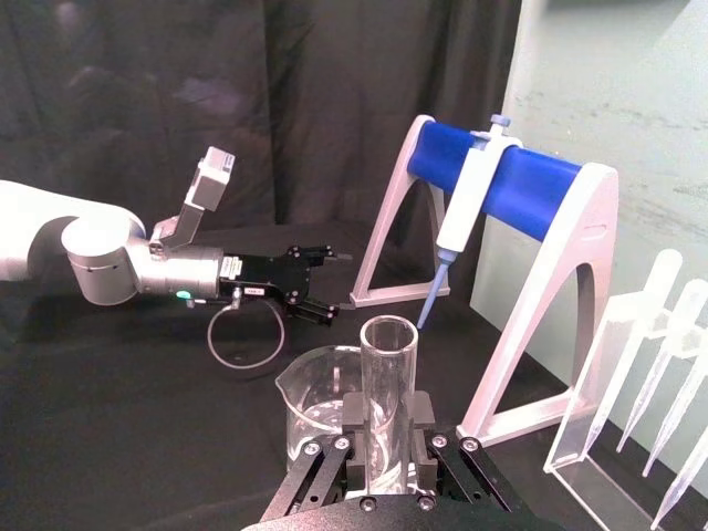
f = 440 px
[request] I'd like the distance from the camera to point (630, 68).
(A) 68 cm (B) 114 cm
[reply] A
[request] Depth estimate for point (603, 413), please.
(A) 37 cm (B) 72 cm
[reply] A
[request] Seen from the camera, which is farther off, point (62, 147) or point (99, 259)?
(A) point (99, 259) (B) point (62, 147)
[reply] B
